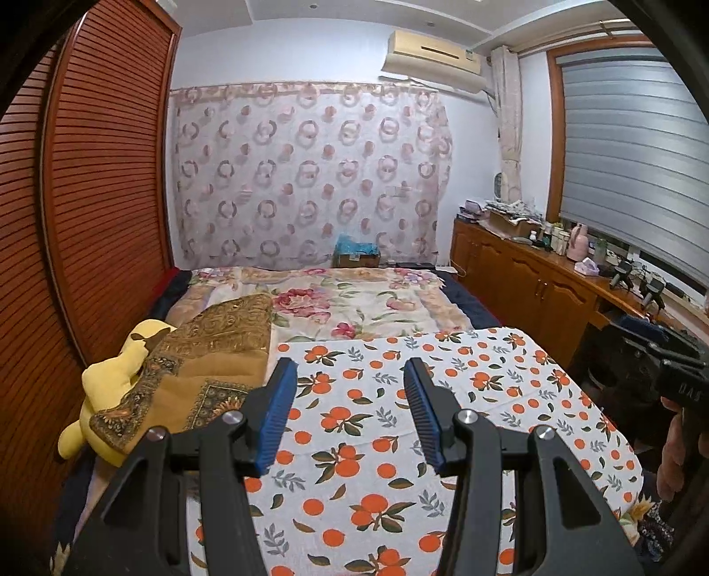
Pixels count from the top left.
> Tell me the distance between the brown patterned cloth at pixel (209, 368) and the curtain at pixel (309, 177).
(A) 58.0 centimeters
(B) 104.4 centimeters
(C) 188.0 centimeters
C
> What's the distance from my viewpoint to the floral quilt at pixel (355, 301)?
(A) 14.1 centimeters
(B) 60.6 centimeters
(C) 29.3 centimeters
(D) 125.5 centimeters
D
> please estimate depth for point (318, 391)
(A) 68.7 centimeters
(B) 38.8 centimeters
B
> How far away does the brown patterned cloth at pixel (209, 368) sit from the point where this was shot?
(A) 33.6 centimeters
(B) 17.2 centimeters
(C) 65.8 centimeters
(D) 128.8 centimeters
A
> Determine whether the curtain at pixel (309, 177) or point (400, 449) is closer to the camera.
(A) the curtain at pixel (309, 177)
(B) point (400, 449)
B
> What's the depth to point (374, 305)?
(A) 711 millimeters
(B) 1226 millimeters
B
